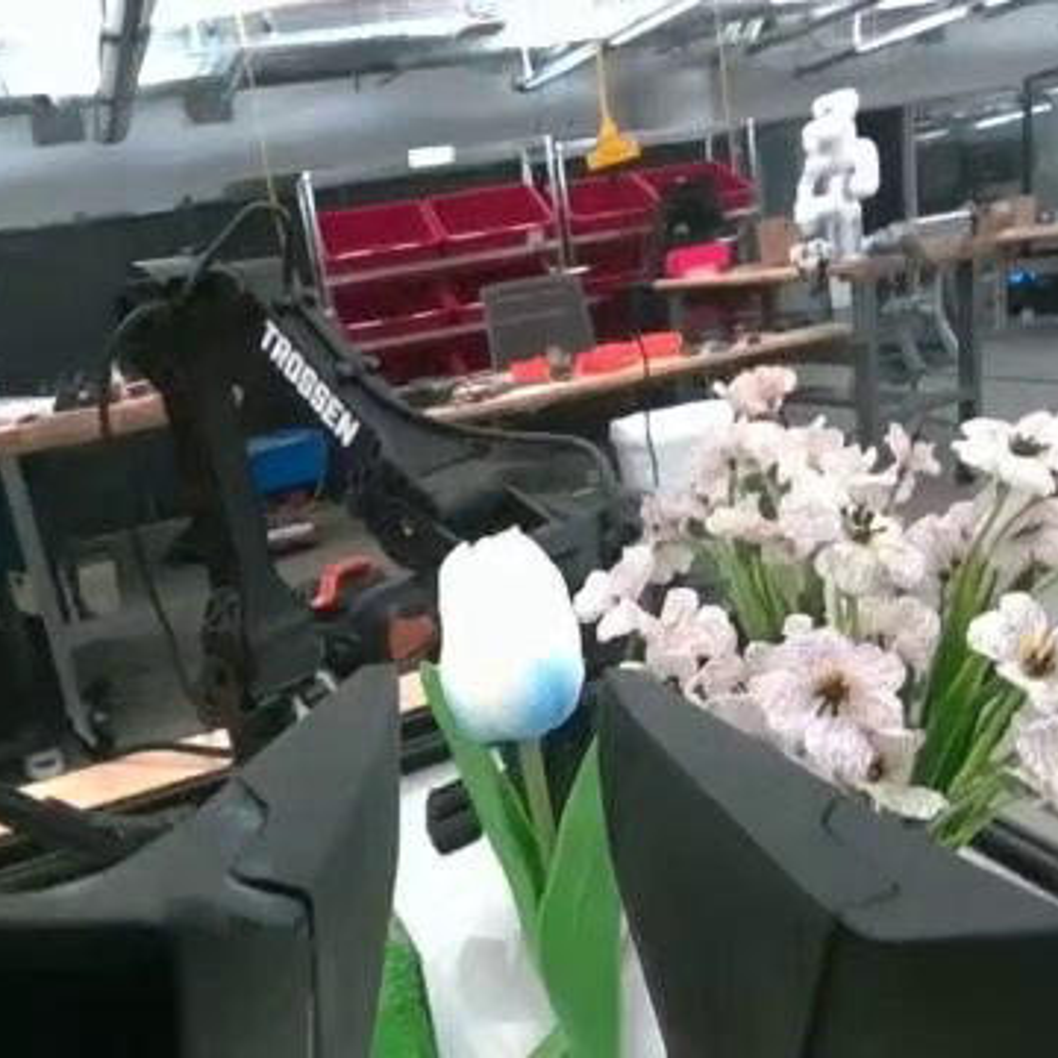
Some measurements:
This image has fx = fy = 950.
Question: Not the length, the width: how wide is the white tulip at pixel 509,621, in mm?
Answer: I'd say 31 millimetres.

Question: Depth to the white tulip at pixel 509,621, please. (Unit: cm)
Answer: The depth is 21.0 centimetres.

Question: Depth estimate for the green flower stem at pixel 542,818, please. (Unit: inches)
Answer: Close to 8.7 inches.

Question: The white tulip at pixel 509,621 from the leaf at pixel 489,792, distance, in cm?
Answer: Around 4.6 centimetres.

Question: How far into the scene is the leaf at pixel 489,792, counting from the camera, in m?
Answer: Its depth is about 0.228 metres.

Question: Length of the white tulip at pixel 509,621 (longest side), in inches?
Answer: 1.8 inches, roughly.

